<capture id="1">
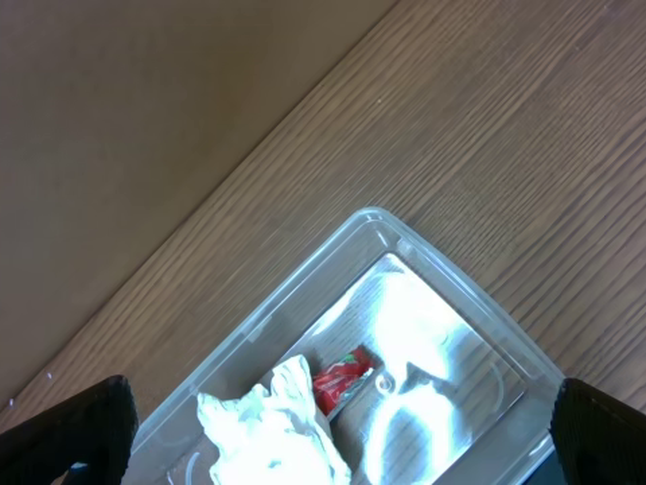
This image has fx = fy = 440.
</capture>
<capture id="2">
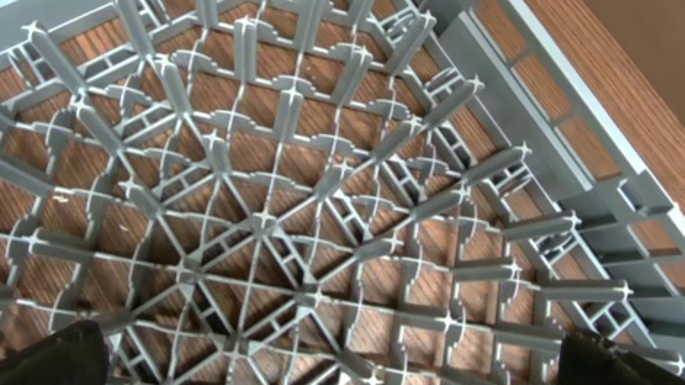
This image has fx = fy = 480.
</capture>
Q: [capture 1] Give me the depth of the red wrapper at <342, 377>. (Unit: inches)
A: Depth: 14.0 inches.
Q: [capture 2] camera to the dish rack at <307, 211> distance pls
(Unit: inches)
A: It's about 13.8 inches away.
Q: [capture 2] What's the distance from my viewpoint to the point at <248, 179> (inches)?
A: Estimated at 13.6 inches.
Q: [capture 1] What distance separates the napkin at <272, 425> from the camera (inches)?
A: The camera is 13.0 inches from the napkin at <272, 425>.
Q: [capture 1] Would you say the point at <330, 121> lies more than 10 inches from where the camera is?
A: yes
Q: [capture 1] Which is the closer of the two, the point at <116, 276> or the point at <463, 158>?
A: Closer: the point at <463, 158>
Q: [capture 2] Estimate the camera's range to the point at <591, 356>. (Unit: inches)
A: Depth: 3.4 inches.
